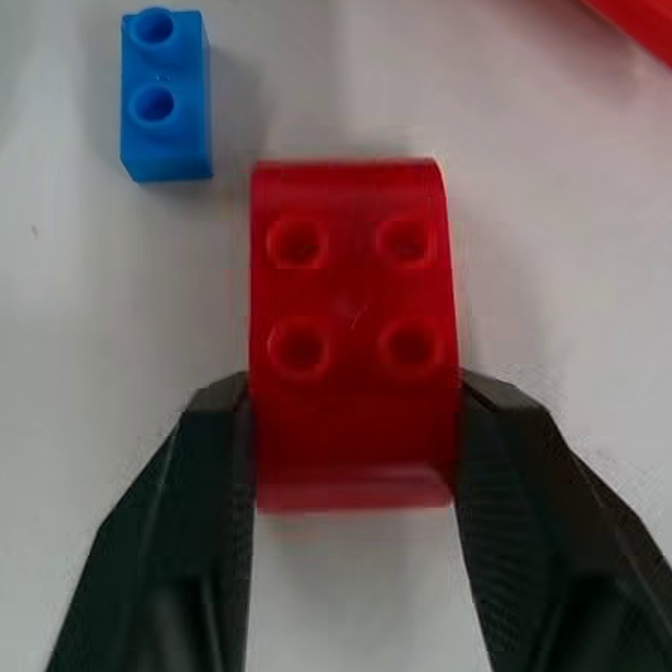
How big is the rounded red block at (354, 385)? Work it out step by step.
Physical span ≈ 5.4 cm
Edges: (350, 163), (357, 508)
Apparent span = √((357 − 350)² + (508 − 163)²) = 345 px
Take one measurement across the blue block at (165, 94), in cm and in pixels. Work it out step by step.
Physical span ≈ 1.6 cm
Edges: (121, 94), (208, 94)
Apparent span = 208 − 121 = 87 px
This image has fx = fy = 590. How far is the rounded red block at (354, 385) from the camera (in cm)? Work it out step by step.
Distance = focal length × physical span ÷ apparent span = 590 × 5.4 ÷ 345 = 9.2 cm
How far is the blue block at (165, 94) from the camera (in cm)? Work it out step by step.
Distance = focal length × physical span ÷ apparent span = 590 × 1.6 ÷ 87 = 10.9 cm
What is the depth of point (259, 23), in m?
0.128
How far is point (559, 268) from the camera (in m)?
0.113
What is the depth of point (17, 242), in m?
0.120
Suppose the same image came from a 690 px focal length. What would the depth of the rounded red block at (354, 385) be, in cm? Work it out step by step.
Distance = focal length × physical span ÷ apparent span = 690 × 5.4 ÷ 345 = 10.8 cm
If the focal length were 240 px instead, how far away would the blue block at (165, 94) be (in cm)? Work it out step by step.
Distance = focal length × physical span ÷ apparent span = 240 × 1.6 ÷ 87 = 4.4 cm
